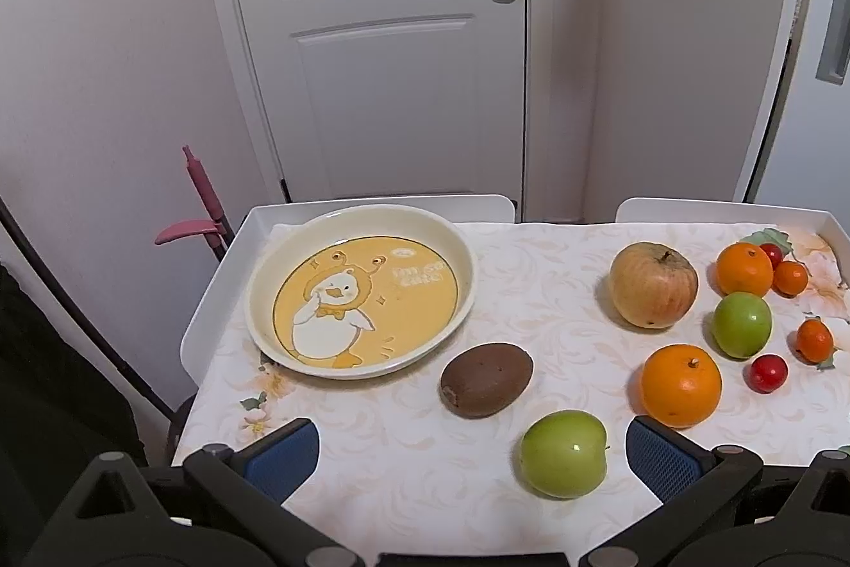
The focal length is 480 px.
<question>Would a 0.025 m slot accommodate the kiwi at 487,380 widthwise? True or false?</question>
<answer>False.</answer>
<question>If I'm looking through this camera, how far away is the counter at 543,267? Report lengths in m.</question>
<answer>0.443 m.</answer>
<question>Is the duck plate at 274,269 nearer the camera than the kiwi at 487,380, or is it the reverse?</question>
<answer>The kiwi.</answer>
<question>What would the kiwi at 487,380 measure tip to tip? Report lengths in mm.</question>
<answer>69 mm.</answer>
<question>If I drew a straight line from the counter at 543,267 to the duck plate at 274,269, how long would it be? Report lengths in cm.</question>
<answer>25.2 cm.</answer>
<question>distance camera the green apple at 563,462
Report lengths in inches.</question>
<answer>10.6 in.</answer>
